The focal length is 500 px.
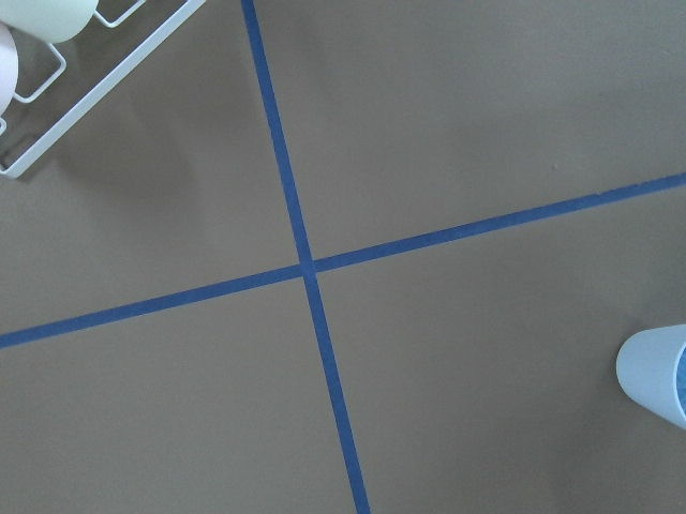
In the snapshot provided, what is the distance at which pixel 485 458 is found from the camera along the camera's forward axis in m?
0.37

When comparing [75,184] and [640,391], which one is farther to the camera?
[75,184]

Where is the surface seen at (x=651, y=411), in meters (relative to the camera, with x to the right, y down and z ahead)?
(0.234, 0.116, 0.378)

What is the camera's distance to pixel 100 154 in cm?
38.7

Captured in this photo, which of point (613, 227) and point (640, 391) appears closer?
point (640, 391)

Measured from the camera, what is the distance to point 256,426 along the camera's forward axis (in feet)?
1.22

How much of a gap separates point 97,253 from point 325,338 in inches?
7.33

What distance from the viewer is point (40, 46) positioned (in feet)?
1.28

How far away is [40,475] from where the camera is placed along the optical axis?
366 millimetres

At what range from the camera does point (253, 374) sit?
14.76 inches

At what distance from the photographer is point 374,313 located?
381 mm

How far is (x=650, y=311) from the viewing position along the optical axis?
0.38 metres

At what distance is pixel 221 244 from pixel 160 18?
187 mm

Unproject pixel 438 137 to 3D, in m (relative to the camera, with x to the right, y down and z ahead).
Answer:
(0.075, -0.097, 0.393)

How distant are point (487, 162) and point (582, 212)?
8.4cm

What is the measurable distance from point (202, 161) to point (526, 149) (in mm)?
255

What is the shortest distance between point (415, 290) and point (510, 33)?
22.2 cm

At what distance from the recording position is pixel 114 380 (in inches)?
14.68

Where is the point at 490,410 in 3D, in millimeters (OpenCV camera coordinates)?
(111, 114, 376)

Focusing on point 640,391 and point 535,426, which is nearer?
point 640,391

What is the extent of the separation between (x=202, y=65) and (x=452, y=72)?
19.9 cm
